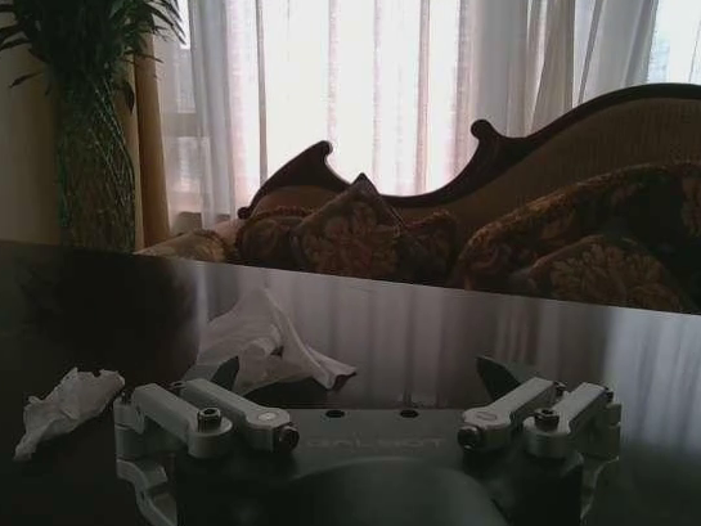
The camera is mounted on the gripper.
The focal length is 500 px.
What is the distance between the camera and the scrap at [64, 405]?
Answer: Approx. 0.270 meters
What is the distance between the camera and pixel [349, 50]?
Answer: Approx. 2.265 meters
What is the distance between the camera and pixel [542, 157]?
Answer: Approx. 1.565 meters
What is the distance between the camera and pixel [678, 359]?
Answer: Approx. 0.360 meters
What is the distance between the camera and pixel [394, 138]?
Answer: Approx. 2.310 meters
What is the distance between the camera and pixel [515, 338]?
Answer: Approx. 0.393 meters
